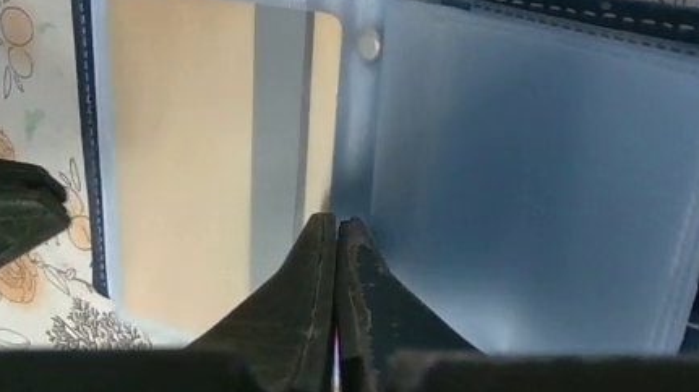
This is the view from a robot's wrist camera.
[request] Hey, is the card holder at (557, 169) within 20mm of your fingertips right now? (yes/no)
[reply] No.
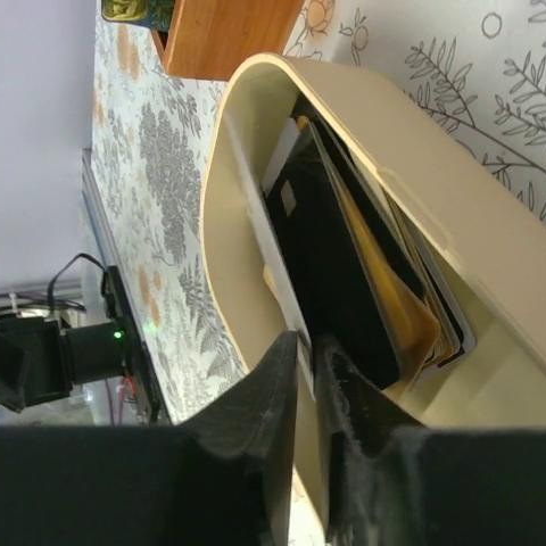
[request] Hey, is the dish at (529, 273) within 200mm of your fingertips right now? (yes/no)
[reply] Yes.
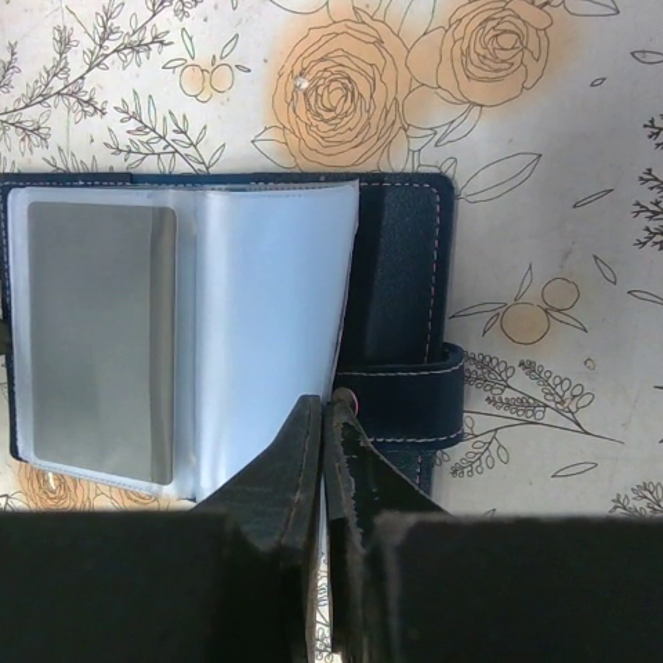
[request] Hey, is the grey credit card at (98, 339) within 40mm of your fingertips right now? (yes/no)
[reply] No.
